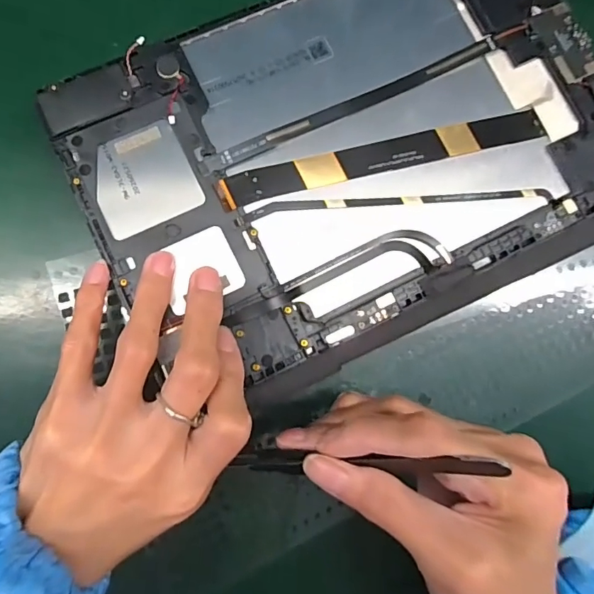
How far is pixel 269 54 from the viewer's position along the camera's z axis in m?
0.203

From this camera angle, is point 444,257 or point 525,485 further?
point 444,257

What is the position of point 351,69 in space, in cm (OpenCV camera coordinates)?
(2.3, -10.3, 21.0)

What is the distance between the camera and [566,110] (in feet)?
0.756

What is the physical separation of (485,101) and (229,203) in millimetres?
129

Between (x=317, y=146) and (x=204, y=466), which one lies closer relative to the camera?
(x=204, y=466)

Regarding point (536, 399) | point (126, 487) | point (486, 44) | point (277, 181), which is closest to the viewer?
point (126, 487)

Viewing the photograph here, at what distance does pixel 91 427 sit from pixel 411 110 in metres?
0.184

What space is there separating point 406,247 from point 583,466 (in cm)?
14.9

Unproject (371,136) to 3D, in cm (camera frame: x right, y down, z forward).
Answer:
(3.2, -7.1, 20.7)

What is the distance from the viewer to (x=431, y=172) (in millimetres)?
215

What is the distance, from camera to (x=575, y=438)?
0.859 feet

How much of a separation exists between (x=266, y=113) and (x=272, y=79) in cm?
1.7

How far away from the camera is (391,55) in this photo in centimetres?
21.4

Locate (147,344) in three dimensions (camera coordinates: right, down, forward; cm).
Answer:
(-5.2, 1.6, 15.8)

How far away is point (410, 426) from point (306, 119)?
129 millimetres

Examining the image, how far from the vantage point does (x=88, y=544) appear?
16.5cm

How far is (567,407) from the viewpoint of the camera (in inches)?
10.31

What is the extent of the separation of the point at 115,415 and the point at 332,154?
0.137 metres

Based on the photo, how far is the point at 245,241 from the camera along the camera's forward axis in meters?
0.193

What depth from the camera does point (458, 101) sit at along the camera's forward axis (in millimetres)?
221

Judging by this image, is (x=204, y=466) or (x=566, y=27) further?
(x=566, y=27)

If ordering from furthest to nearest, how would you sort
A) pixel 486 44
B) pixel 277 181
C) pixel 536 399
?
pixel 536 399
pixel 486 44
pixel 277 181
